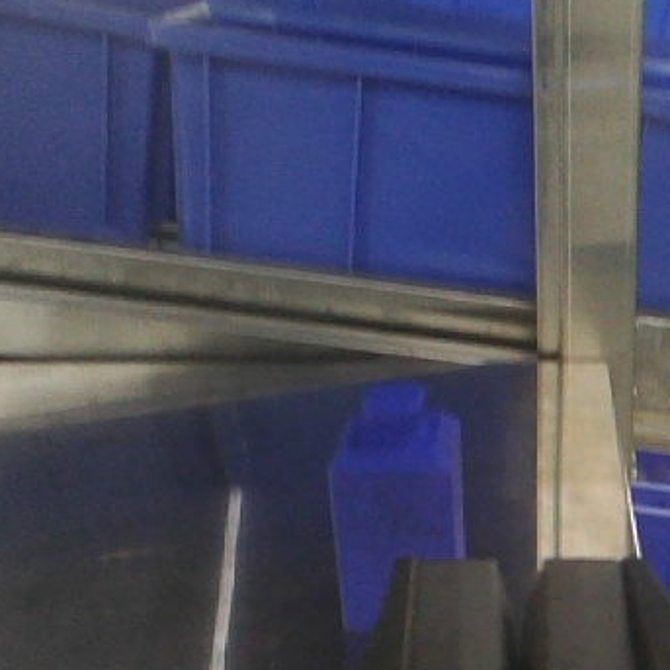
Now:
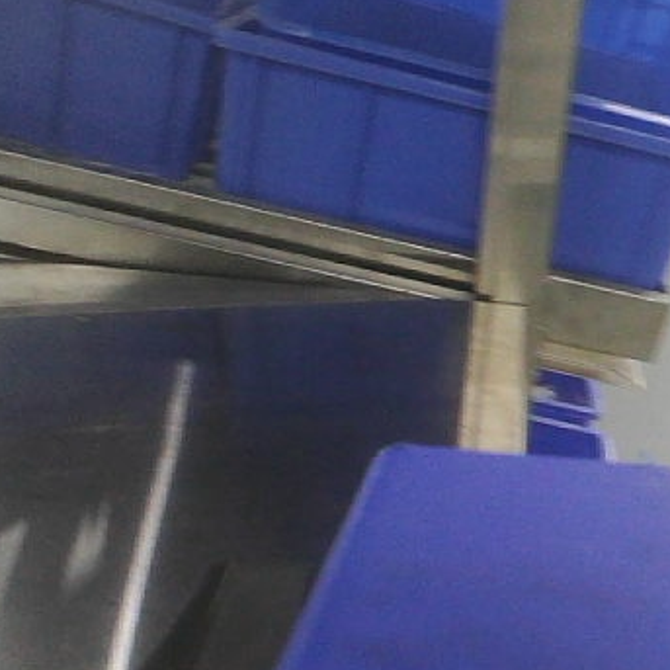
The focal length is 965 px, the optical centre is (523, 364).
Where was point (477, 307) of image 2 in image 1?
[543, 371]
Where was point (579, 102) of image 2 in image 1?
[652, 69]
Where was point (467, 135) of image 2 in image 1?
[502, 136]
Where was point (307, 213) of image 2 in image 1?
[299, 266]
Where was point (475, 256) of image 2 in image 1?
[532, 301]
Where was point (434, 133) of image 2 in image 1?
[459, 138]
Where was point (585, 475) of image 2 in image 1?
moved
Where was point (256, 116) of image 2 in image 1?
[219, 141]
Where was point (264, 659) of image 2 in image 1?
on the gripper
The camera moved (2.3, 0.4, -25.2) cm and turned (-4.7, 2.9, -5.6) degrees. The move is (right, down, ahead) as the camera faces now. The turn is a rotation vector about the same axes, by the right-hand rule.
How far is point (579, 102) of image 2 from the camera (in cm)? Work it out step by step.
Match in image 1: (652, 69)
Lens distortion: small
Without the rotation = (652, 69) rotated by (4.7, -2.9, 5.6) degrees = (638, -6)
Disparity in y = -6 − 102 = -108 px
Pixels from centre = -6 − 364 = -370 px
Depth = (focal length × move down − pixels from centre × move ahead) / disparity = (965 × 0.4 − (-370) × (-25.2)) / (-108) = (386 − 9324) / (-108) = -8938 / (-108) = 82.8 cm
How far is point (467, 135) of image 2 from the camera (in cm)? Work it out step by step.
Match in image 1: (502, 136)
Lens distortion: small
Without the rotation = (502, 136) rotated by (4.7, -2.9, 5.6) degrees = (479, 47)
Disparity in y = 47 − 135 = -88 px
Pixels from centre = 47 − 364 = -317 px
Depth = (focal length × move down − pixels from centre × move ahead) / disparity = (965 × 0.4 − (-317) × (-25.2)) / (-88) = (386 − 7988.4) / (-88) = -7602.4 / (-88) = 86.4 cm
